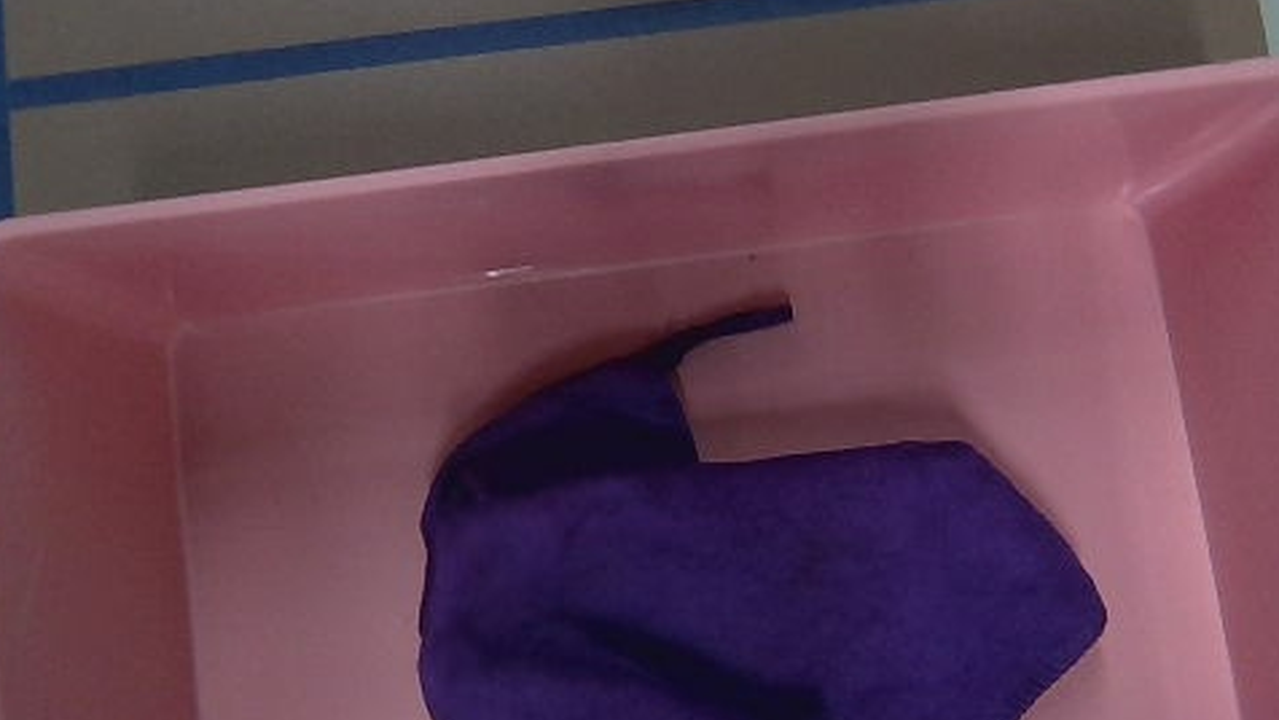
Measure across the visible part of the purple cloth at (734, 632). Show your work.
Actual size ≈ 19.1 cm
Endpoints: (420, 632), (1100, 632)
Size in the image = 1100 - 420 = 680 px
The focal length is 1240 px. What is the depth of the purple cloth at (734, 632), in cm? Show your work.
Depth = focal length × actual size / size in the image = 1240 × 19.1 / 680 = 34.8 cm
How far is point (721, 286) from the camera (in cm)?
38.0
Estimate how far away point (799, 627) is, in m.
0.35
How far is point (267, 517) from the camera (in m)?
0.37
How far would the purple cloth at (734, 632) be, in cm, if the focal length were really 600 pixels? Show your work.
Depth = focal length × actual size / size in the image = 600 × 19.1 / 680 = 16.9 cm
